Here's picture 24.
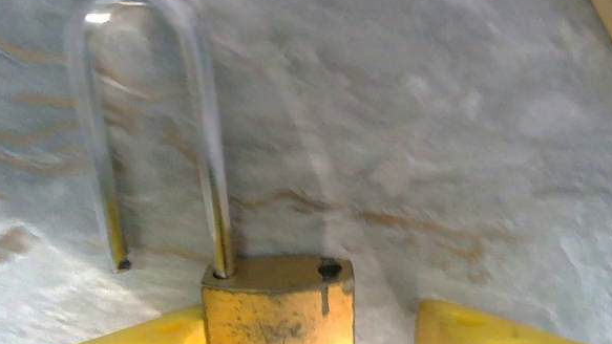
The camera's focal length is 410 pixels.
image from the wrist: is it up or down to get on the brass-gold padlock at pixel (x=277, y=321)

up

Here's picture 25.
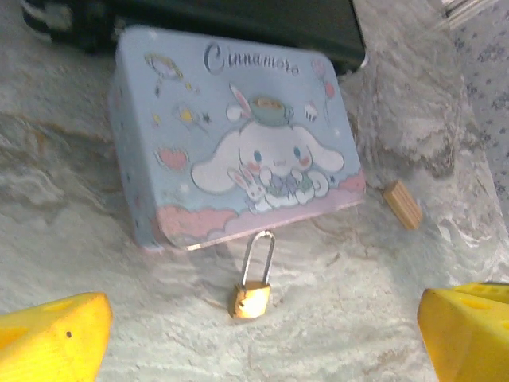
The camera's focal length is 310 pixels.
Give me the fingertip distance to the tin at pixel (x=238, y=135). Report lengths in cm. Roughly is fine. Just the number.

13

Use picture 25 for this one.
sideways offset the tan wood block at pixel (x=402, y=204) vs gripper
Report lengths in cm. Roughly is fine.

right: 18

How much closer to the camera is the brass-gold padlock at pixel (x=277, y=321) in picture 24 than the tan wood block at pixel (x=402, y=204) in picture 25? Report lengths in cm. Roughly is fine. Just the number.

31

